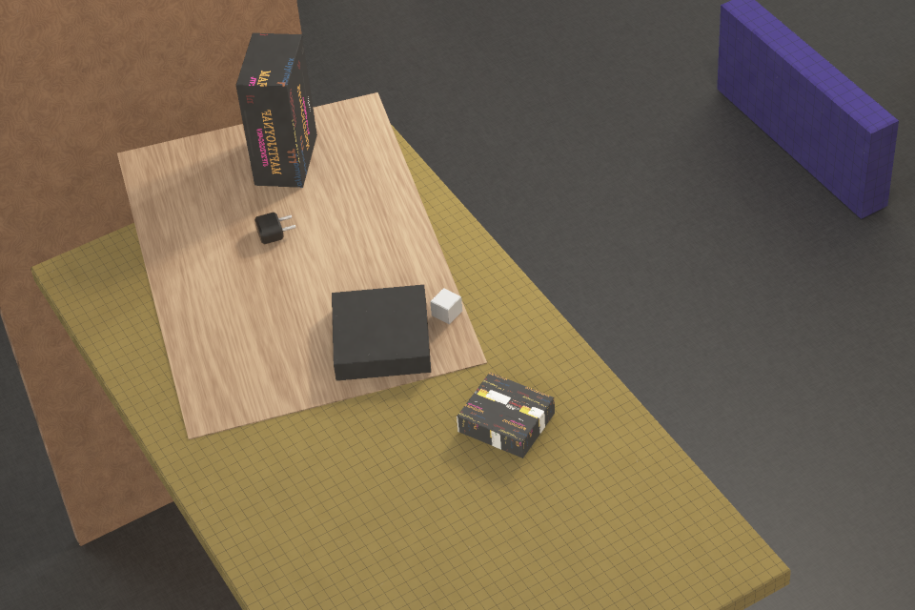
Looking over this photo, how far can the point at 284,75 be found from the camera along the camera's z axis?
7.849 feet

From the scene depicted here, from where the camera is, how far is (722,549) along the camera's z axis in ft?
6.801

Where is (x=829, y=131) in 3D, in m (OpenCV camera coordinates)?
(0.681, -0.318, 3.594)

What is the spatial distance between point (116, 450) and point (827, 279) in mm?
1304

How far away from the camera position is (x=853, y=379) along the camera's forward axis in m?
3.363

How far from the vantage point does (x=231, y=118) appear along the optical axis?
2816mm

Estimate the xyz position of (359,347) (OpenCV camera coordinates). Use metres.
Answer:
(-0.113, 0.049, 2.263)

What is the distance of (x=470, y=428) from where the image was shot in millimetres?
2188

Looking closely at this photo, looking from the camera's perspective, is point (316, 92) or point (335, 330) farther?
point (316, 92)

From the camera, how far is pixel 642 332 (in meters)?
3.470

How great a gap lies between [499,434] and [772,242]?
5.099 ft

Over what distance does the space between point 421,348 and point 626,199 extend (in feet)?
4.967

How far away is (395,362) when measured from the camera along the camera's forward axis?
2.252 metres

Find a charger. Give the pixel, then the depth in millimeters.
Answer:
(271, 227), 2418 millimeters

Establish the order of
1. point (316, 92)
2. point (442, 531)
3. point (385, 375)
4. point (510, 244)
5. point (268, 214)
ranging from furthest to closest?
point (316, 92) > point (510, 244) > point (268, 214) > point (385, 375) > point (442, 531)

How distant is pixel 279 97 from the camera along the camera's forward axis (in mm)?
2392

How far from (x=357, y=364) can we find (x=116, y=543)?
111.4 cm

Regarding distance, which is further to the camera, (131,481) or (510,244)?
(510,244)
